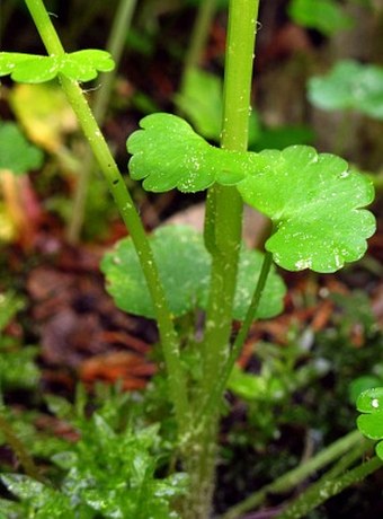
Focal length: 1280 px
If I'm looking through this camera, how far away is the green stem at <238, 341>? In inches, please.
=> I'd estimate 7.9 inches.
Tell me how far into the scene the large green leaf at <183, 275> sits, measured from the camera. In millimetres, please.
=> It's 241 millimetres away.
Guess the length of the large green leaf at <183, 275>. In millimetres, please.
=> About 35 millimetres, I think.
